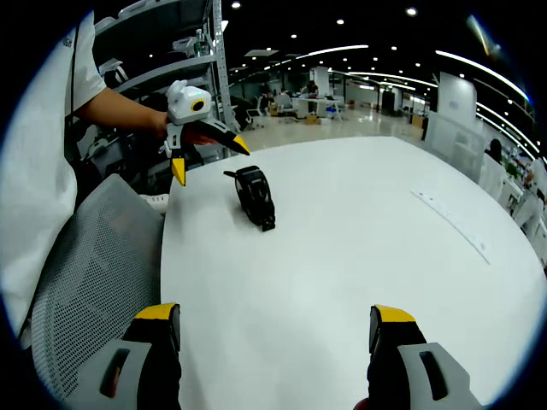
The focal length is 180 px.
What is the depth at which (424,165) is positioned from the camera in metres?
0.478

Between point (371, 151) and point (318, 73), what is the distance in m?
5.789

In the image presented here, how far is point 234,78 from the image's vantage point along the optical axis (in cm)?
439.9

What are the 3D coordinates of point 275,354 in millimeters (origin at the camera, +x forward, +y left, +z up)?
(150, 0, -144)

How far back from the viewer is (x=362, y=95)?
4361mm

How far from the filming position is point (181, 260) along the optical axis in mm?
265

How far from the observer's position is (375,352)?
0.062 meters

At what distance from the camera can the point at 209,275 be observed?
0.238m

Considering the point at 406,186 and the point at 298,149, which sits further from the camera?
the point at 298,149

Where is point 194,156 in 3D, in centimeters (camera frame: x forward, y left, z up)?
(99.5, 50.3, 37.0)

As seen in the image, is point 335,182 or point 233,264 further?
point 335,182

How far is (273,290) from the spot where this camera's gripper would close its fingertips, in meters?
0.090

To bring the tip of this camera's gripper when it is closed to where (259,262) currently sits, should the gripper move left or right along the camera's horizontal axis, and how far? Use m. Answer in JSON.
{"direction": "left", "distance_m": 0.027}

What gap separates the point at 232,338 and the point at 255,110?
17.521 ft

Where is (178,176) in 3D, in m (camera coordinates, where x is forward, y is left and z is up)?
(0.263, 0.161, 0.066)

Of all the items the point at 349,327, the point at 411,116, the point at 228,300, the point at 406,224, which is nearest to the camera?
the point at 349,327

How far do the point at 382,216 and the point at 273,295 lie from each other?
23.9cm

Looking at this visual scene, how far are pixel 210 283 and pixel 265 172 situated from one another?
33.3cm

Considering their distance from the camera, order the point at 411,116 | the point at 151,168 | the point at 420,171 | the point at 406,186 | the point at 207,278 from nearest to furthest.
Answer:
the point at 207,278 → the point at 406,186 → the point at 420,171 → the point at 151,168 → the point at 411,116

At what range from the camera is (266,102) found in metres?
4.688

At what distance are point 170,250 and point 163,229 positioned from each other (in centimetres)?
7.6

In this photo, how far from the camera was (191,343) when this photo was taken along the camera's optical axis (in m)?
0.155

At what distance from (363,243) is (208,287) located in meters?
0.235

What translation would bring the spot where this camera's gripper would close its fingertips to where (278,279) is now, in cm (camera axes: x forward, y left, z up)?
(9.7, 0.1, -1.9)

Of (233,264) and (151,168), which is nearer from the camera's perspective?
(233,264)

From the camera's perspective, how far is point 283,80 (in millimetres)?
4679

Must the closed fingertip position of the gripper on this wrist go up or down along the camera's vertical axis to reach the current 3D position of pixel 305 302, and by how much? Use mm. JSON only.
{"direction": "down", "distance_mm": 40}
